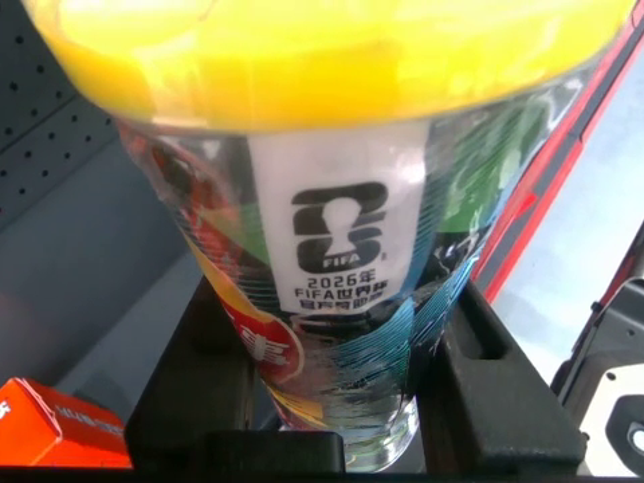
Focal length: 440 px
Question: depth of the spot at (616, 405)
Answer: About 35.7 cm from the camera.

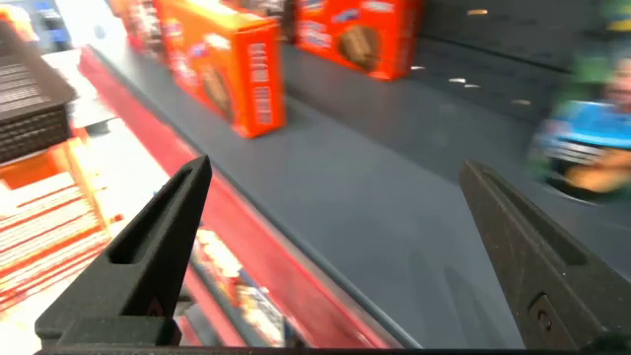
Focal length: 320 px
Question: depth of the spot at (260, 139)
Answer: About 31.8 cm from the camera.

